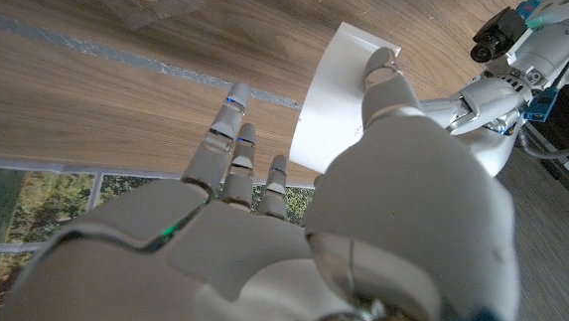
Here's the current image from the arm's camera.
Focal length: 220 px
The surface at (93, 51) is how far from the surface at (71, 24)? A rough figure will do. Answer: 3 cm
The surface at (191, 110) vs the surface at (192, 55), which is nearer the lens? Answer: the surface at (192, 55)
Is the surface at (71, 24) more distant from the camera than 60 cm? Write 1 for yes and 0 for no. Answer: 0
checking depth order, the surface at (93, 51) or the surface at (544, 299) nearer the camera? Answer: the surface at (93, 51)
